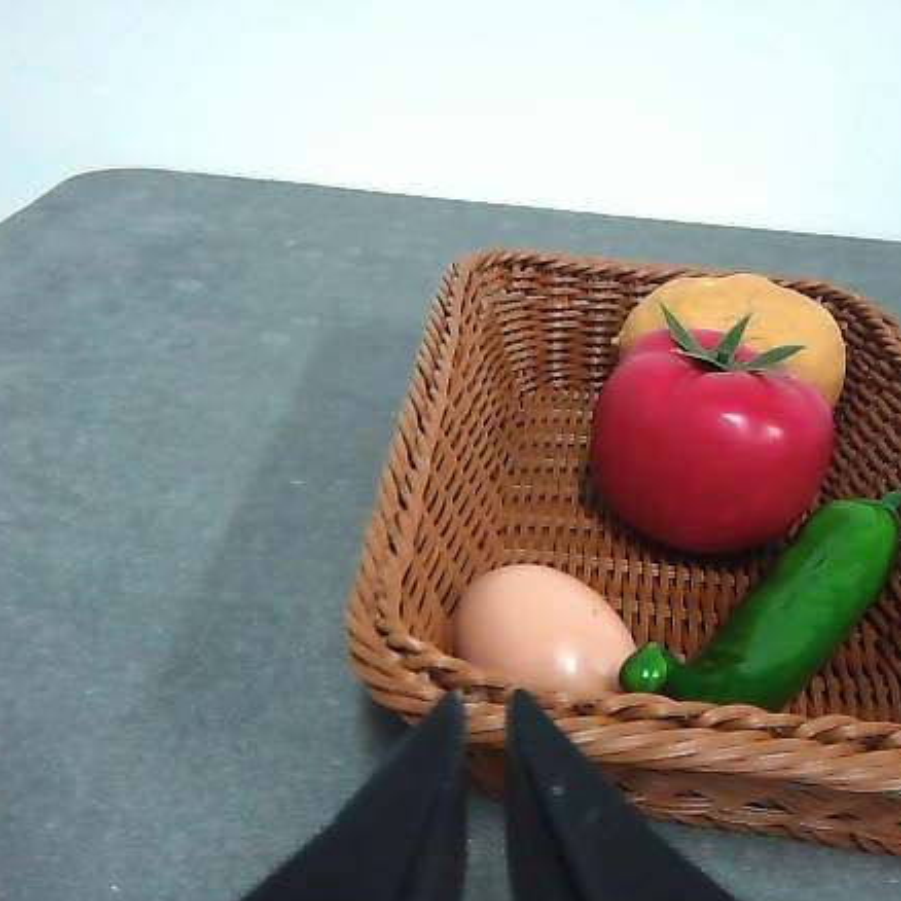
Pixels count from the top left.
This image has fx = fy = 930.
> Suppose an object were set at the exact midpoint of the beige egg seen at (x=544, y=628) and the green pepper seen at (x=790, y=605). Would it show up left of the beige egg seen at (x=544, y=628) in the image?
a. no
b. yes
a.
> To swap the green pepper seen at (x=790, y=605) and the beige egg seen at (x=544, y=628), which way should someone at the camera slide the green pepper seen at (x=790, y=605), left or right?
a. right
b. left
b.
> Reading the image from its top edge downward, does the beige egg seen at (x=544, y=628) come before the glossy red tomato seen at (x=712, y=455)?
a. yes
b. no
b.
> Viewed upside down, would the green pepper seen at (x=790, y=605) look higher in the photo than the glossy red tomato seen at (x=712, y=455)?
a. yes
b. no
a.
